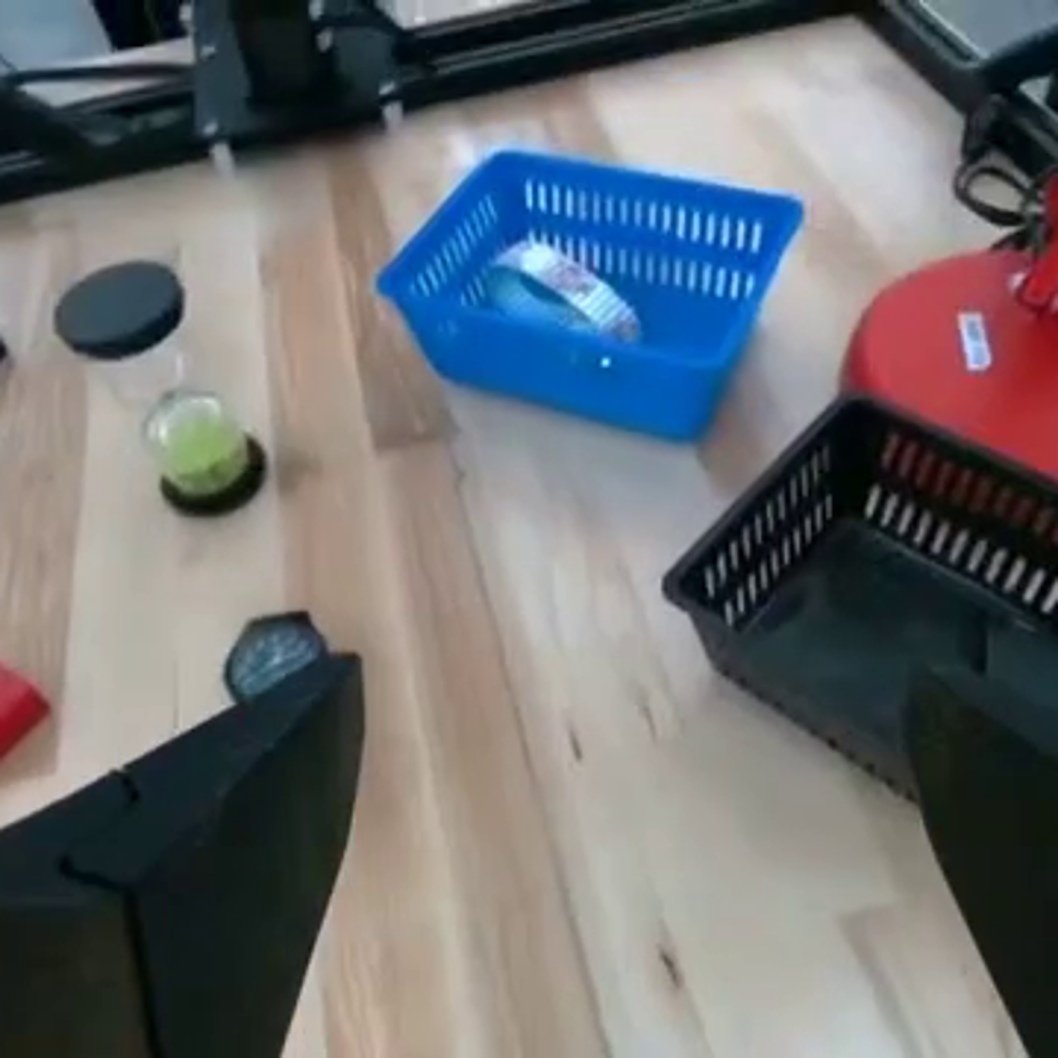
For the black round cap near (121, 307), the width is 0.044 m.
